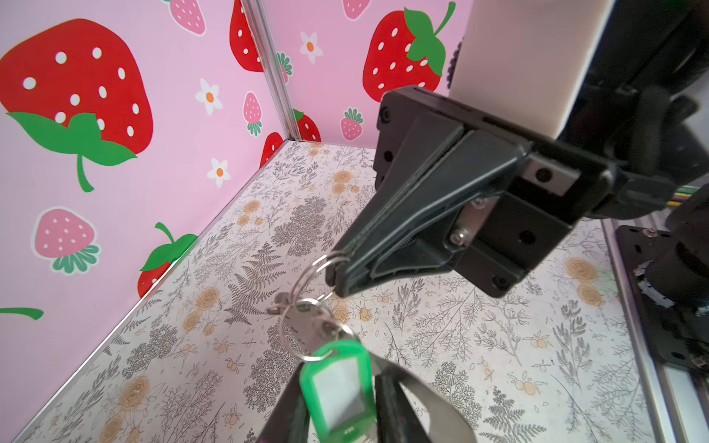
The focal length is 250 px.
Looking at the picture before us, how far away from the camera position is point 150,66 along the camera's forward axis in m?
0.429

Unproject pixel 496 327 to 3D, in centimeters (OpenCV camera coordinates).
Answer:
(20.7, 12.1, 33.7)

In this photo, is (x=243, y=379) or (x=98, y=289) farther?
(x=98, y=289)

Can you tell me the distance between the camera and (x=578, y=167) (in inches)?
3.93

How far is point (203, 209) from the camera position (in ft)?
1.870

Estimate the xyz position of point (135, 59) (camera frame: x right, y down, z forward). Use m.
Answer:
(-0.344, -0.268, 0.409)

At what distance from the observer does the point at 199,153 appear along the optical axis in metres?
0.538

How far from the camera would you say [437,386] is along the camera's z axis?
0.306 meters

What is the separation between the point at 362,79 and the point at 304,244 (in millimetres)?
406

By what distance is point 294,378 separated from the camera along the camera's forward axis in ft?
0.269

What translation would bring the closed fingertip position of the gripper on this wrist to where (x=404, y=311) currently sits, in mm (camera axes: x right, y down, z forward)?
(91, 59, 275)

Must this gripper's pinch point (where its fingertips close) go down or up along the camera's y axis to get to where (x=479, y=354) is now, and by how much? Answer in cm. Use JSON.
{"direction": "down", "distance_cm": 9.7}

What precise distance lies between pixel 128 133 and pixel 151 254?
20.9 centimetres

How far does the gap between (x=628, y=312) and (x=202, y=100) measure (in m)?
0.787

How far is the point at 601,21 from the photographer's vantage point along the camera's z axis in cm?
7.5

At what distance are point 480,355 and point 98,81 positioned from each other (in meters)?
0.659

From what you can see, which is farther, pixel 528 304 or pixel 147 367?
pixel 147 367

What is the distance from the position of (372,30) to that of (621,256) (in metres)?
0.576

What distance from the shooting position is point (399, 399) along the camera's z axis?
7.3 centimetres

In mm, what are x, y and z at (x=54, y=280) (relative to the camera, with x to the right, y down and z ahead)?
(-431, 66, 368)

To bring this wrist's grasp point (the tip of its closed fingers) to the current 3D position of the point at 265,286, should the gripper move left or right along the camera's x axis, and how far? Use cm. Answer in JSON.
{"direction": "left", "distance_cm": 13.7}

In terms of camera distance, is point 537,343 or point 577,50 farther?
point 537,343

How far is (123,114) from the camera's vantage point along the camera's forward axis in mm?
408

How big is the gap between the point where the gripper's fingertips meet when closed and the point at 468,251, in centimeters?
8.5

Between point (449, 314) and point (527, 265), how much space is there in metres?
0.265

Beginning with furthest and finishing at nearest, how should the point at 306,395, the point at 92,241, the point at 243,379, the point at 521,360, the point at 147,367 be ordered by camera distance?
the point at 92,241 > the point at 147,367 > the point at 243,379 > the point at 521,360 > the point at 306,395

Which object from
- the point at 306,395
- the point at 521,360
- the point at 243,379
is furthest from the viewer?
the point at 243,379
